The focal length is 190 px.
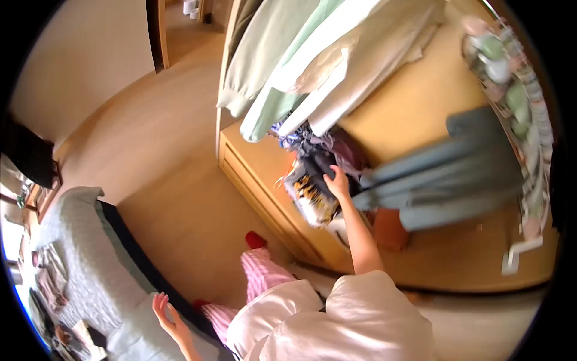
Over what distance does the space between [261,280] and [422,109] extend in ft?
2.773

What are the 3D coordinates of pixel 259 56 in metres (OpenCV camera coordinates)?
(-0.052, -0.313, 0.371)

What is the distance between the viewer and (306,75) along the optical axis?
31.6cm

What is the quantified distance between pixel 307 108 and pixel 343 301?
0.467 meters

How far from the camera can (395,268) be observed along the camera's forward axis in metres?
0.524

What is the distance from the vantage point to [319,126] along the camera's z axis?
69.9 cm

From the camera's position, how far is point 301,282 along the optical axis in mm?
509

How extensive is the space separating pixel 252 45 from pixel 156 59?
1.585m

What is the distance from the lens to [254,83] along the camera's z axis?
453mm

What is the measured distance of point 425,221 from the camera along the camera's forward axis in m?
0.349

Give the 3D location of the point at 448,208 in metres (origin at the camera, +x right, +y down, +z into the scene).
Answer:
(0.419, 0.059, 0.321)

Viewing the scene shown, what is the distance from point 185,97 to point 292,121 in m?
1.186

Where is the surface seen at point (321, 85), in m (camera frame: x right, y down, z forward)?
(0.096, -0.235, 0.385)

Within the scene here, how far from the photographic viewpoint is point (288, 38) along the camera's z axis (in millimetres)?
312

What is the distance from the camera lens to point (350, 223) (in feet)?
1.523

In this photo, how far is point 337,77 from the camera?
13.09 inches
